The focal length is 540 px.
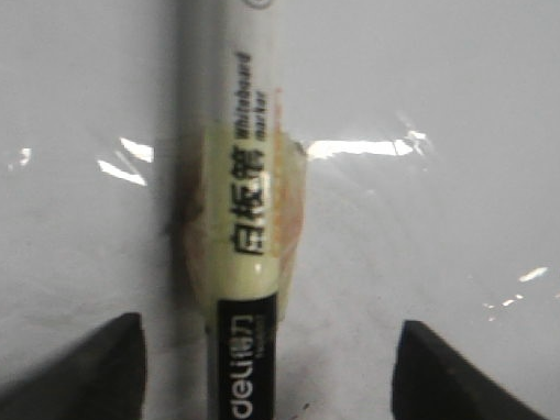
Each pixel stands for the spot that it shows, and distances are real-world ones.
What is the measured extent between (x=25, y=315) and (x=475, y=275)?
0.397 ft

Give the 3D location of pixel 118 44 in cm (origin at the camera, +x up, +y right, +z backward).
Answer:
(3.4, -3.3, -11.1)

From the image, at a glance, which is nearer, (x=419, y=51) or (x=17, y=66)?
(x=17, y=66)

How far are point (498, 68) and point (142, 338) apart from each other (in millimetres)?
119

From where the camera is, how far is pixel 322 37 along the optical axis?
0.131 metres

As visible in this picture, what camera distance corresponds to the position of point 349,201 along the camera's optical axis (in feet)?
0.454

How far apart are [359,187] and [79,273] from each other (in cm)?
7.0

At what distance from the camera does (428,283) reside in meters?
0.153

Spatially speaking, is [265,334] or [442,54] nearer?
[265,334]

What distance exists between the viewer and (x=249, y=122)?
3.99 inches

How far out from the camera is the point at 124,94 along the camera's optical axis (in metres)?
0.114

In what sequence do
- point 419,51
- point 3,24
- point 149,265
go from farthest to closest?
point 419,51
point 149,265
point 3,24

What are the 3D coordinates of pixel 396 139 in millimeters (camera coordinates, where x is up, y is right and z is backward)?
(19, 31, -142)

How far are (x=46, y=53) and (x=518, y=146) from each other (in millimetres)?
129

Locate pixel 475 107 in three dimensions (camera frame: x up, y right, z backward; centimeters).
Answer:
(2.9, 5.4, -15.2)

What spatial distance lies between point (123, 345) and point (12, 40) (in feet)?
0.201

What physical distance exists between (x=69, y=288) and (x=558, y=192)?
0.479 ft

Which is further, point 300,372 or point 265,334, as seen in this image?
point 300,372

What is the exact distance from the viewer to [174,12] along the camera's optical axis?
11.5 cm

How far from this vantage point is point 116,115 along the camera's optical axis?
114 mm

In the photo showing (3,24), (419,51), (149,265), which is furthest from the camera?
(419,51)

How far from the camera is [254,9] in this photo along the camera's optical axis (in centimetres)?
9.9

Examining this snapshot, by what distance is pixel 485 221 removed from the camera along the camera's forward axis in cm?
16.0
